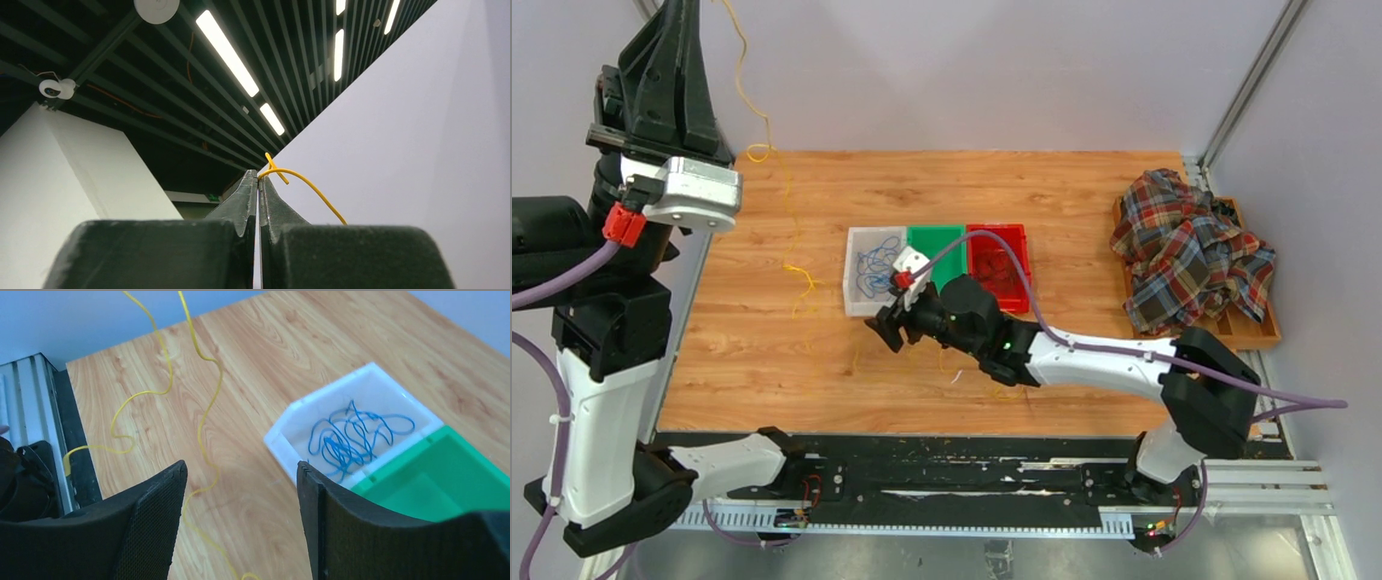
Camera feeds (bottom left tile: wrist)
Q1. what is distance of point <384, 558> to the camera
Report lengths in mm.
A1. 55 mm

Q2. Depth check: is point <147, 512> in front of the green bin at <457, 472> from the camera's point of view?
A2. yes

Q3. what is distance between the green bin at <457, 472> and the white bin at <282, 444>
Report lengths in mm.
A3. 211 mm

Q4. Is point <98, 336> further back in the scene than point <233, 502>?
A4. yes

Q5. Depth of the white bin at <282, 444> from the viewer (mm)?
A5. 334 mm

